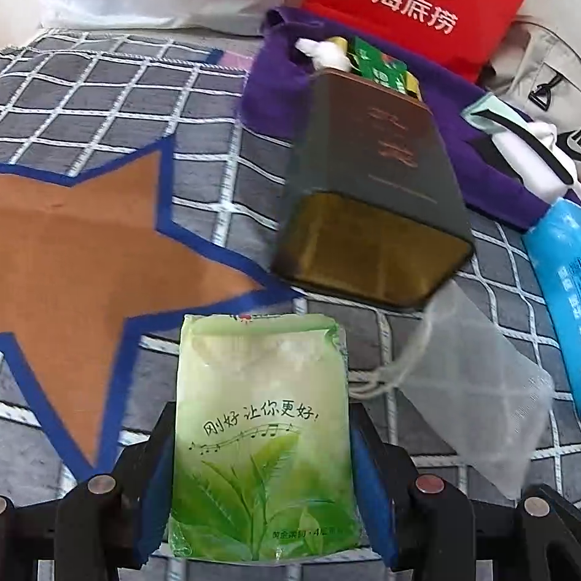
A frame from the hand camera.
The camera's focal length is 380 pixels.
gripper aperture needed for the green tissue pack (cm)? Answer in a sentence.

The physical width of the green tissue pack comes out to 4.9 centimetres.

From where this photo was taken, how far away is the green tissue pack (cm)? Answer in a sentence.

From the lens, the green tissue pack is about 9.5 centimetres away.

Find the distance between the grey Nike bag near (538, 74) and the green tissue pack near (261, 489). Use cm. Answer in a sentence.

The grey Nike bag near (538, 74) and the green tissue pack near (261, 489) are 54.7 centimetres apart.

